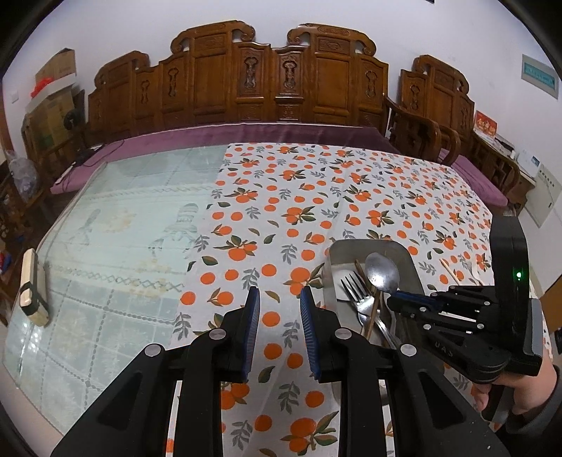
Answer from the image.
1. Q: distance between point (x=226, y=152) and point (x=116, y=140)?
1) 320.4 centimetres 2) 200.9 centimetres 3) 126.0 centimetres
3) 126.0 centimetres
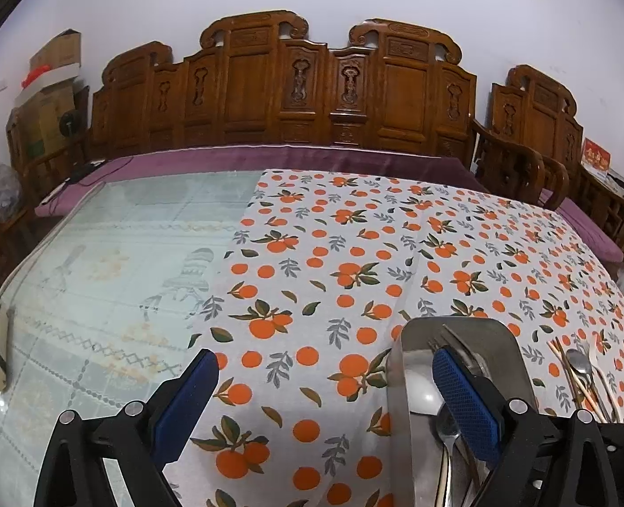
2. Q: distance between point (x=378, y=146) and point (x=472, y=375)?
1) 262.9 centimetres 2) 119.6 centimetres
2) 119.6 centimetres
